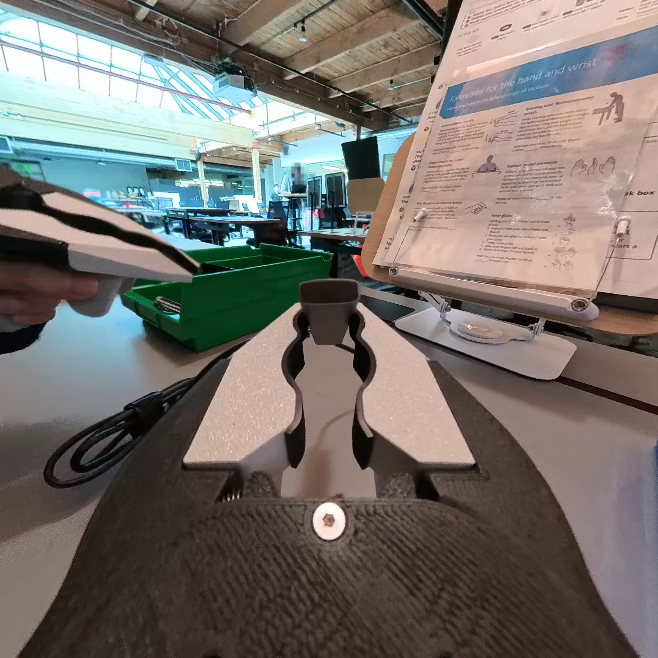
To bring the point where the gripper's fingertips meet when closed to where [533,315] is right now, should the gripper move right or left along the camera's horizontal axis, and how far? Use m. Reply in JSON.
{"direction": "right", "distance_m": 0.213}

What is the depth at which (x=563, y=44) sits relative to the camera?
12.32 inches

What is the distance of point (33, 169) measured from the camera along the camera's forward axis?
16.323 feet

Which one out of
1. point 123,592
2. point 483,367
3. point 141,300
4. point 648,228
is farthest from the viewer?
point 141,300

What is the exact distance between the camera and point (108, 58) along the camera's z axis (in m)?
4.32

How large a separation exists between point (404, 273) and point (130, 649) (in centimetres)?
35.7

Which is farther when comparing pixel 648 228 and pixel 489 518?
pixel 648 228

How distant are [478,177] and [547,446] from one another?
0.30 metres

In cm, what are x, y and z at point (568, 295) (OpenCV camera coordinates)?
(22.2, -3.1, 25.6)

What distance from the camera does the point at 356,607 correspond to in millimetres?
40

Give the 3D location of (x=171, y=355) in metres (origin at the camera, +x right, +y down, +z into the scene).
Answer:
(-0.205, 0.034, 0.358)

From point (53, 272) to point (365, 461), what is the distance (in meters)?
0.21

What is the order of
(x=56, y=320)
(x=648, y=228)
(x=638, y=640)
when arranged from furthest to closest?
(x=56, y=320)
(x=648, y=228)
(x=638, y=640)

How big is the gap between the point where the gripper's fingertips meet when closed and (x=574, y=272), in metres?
0.26

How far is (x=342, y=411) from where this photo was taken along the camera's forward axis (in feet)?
0.88

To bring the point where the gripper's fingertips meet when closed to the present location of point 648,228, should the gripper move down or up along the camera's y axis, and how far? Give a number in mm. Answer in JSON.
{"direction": "up", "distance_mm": 75}

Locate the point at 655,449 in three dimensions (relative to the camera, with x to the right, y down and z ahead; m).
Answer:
(0.274, 0.101, 0.231)

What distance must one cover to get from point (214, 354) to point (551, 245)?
405 millimetres

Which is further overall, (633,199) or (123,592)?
(633,199)

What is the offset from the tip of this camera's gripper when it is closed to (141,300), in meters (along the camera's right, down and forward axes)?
(-0.271, -0.026, 0.245)

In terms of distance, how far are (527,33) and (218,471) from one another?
0.56 m

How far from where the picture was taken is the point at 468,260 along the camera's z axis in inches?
12.61

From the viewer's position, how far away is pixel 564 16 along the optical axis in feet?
1.07

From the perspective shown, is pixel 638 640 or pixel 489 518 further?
pixel 638 640

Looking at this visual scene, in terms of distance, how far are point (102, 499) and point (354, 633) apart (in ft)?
0.18

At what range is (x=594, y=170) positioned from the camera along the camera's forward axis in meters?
0.28

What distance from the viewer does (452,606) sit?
0.04 m
